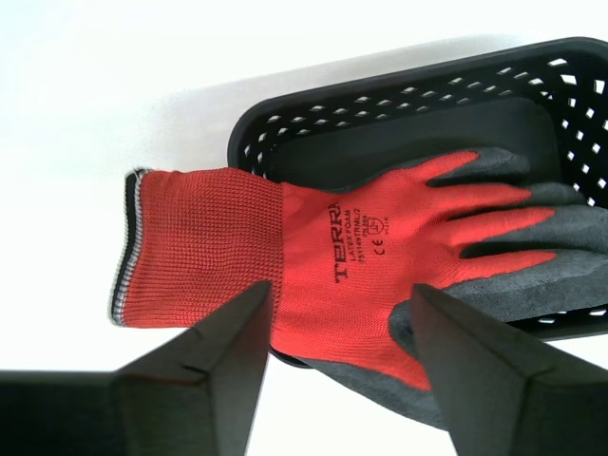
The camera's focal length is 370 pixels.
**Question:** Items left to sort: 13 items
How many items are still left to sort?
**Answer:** 13 items

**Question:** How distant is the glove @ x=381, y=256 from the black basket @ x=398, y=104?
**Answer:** 87 mm

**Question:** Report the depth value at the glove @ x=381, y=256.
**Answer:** 174 mm

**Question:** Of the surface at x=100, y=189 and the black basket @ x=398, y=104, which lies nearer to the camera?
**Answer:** the black basket @ x=398, y=104

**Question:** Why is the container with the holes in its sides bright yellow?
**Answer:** It's actually black.

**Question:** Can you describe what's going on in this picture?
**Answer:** A red and dark grey work glove lies partly inside a black perforated basket, with its cuff hanging over the edge onto a white surface. Two dark gripper fingers reach in from the bottom of the view, close to the glove.

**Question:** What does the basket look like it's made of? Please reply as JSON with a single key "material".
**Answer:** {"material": "plastic"}

